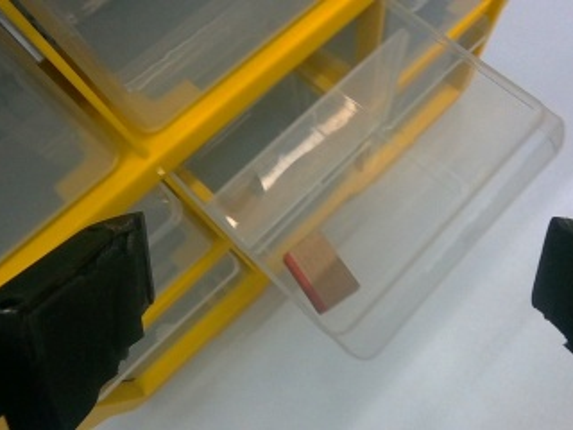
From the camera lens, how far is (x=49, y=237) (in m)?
0.13

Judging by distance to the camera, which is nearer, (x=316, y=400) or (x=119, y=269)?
(x=119, y=269)

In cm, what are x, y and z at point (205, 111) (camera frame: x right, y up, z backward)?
(-2.8, 3.6, -13.8)

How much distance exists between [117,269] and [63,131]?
66mm

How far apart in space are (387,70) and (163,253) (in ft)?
0.45

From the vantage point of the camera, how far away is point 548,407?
27.5 cm

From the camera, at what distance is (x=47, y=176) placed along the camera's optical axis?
122 mm

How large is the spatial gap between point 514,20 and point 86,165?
44.0cm

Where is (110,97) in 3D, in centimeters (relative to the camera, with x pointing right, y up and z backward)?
(-5.2, 3.5, -11.7)

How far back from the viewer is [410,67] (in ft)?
0.58

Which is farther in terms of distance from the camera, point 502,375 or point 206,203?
point 502,375

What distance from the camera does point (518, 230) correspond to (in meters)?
0.32

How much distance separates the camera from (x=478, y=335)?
0.30 metres

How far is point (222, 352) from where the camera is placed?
0.32 metres

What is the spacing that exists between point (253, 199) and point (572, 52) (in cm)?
39.5

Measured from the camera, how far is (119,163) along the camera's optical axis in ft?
0.43

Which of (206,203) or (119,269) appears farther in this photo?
(206,203)

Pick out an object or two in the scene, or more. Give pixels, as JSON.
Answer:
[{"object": "small block", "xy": [321, 273]}]
